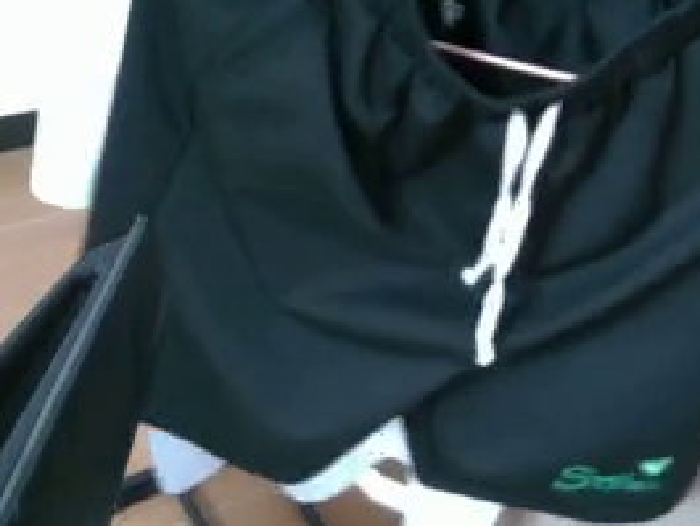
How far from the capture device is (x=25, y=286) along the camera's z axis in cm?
165.7

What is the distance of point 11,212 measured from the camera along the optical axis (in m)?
1.811

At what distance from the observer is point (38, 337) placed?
0.135 m

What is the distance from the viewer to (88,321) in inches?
5.38

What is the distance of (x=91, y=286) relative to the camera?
0.146m
